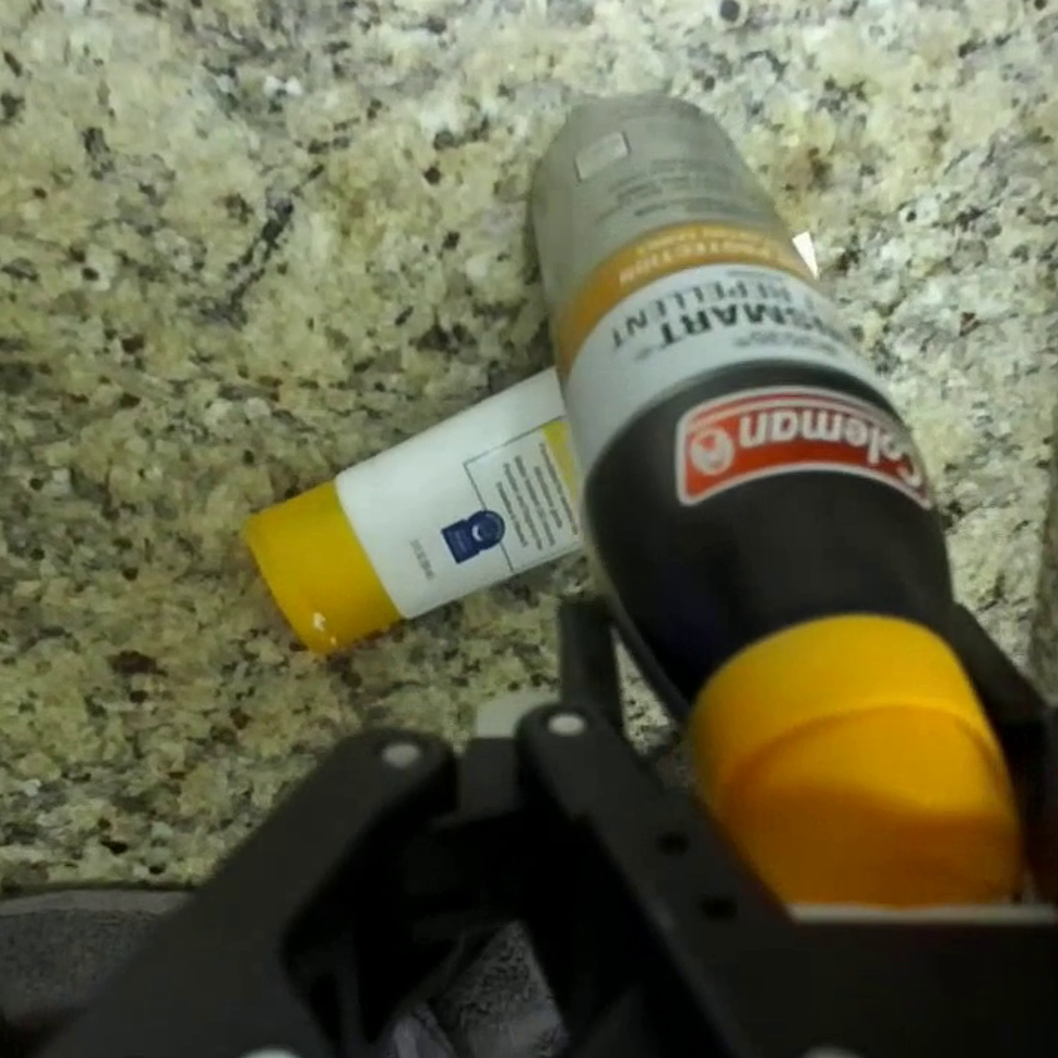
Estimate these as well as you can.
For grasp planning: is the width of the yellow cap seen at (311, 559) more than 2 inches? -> no
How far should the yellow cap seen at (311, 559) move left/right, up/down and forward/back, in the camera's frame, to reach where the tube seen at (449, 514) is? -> right: 1.3 inches, up: 0.4 inches, forward: 0.1 inches
